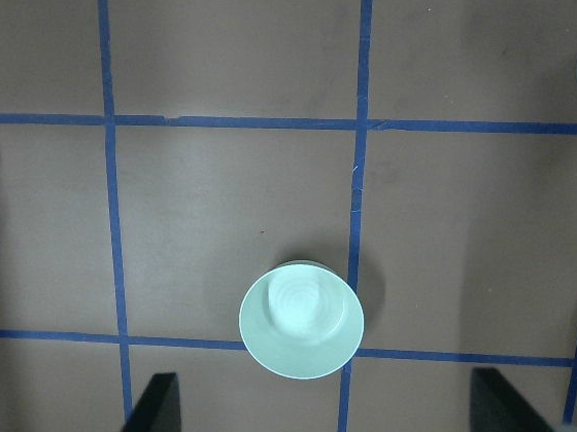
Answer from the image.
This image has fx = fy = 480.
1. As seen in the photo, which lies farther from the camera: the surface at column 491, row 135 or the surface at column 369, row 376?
The surface at column 369, row 376
